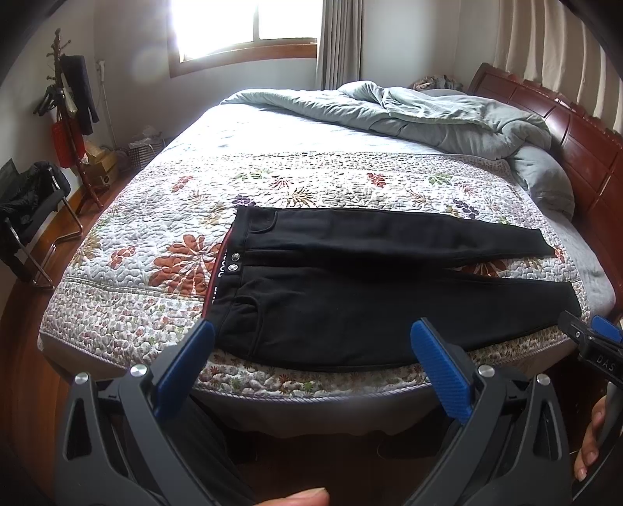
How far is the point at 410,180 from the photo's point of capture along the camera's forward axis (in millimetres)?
677

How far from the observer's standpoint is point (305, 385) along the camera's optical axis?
0.972ft

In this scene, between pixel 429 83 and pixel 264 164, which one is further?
pixel 429 83

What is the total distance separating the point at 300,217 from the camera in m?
0.521

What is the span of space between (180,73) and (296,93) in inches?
53.10

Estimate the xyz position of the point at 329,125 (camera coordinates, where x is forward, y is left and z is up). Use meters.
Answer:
(1.072, -0.082, 0.652)

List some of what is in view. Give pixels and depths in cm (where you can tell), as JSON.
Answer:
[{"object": "crumpled grey duvet", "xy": [448, 117], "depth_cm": 78.9}, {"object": "coat stand", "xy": [63, 111]}, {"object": "floral quilt", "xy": [156, 218], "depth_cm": 52.1}]

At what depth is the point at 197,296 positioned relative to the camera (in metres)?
0.382

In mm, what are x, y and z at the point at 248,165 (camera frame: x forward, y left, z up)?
(738, 215, 300)

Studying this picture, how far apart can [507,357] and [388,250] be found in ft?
1.063

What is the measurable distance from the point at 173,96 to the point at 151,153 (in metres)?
0.597

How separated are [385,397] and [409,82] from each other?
7.823 feet

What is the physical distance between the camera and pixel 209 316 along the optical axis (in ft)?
1.130

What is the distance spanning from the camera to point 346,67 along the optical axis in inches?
59.08

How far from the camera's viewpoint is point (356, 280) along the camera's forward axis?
0.401 meters

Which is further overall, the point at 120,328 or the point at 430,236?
the point at 430,236

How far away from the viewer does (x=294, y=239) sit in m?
0.455

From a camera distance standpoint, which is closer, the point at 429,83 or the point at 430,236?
the point at 430,236
